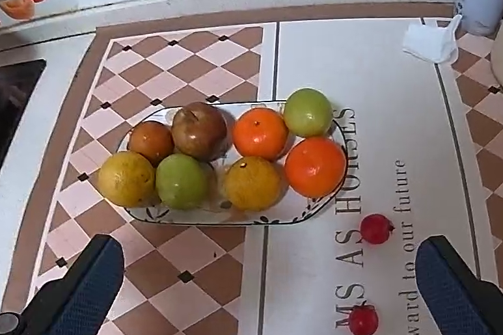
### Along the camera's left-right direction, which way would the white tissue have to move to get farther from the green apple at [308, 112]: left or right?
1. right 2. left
1. right

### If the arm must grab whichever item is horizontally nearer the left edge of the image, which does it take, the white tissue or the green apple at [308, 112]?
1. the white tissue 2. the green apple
2. the green apple

